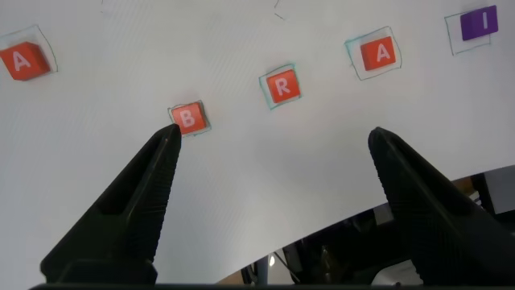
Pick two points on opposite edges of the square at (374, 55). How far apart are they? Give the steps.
Real span ≈ 4.8 cm
Endpoints: (367, 34), (381, 73)
Span in pixels = √((381 - 367)² + (73 - 34)²) = 41 px
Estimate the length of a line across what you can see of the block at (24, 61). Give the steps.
Real span ≈ 3.3 cm
Endpoints: (18, 45), (31, 78)
Span in pixels = √((31 - 18)² + (78 - 45)²) = 35 px
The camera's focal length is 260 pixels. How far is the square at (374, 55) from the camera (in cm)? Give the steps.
Depth = focal length × real span / span in pixels = 260 × 4.8 / 41 = 30.4 cm
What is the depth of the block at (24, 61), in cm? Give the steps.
Depth = focal length × real span / span in pixels = 260 × 3.3 / 35 = 24.5 cm
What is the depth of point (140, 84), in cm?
28.7
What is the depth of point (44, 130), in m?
0.287
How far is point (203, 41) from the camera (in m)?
0.284
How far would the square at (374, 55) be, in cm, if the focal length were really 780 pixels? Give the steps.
Depth = focal length × real span / span in pixels = 780 × 4.8 / 41 = 91.3 cm
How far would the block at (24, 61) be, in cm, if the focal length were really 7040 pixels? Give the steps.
Depth = focal length × real span / span in pixels = 7040 × 3.3 / 35 = 663.8 cm
